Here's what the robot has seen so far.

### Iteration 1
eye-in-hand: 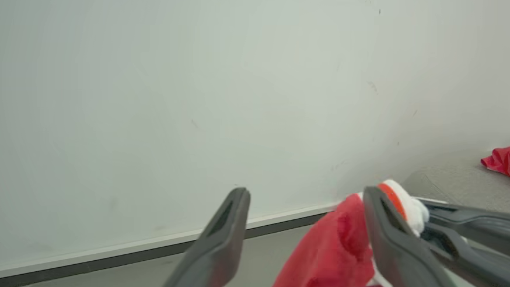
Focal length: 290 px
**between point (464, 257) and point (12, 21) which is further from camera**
Point (12, 21)

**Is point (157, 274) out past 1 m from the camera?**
No

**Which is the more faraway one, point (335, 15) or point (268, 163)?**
Point (268, 163)

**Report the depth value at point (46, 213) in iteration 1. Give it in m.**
0.667 m


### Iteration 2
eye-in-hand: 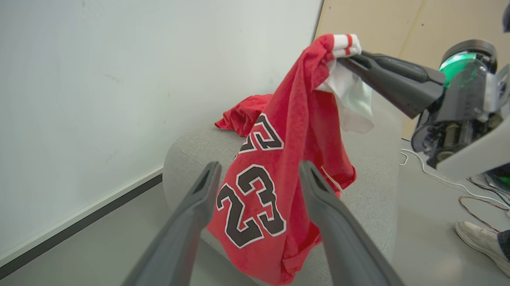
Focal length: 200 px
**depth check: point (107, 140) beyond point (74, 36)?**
Yes

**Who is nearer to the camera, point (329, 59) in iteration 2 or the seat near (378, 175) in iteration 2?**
Point (329, 59) in iteration 2

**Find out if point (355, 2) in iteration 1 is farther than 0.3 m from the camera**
Yes

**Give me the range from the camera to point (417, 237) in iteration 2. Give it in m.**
0.772 m

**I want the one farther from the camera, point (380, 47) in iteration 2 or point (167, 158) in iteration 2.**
Point (380, 47) in iteration 2

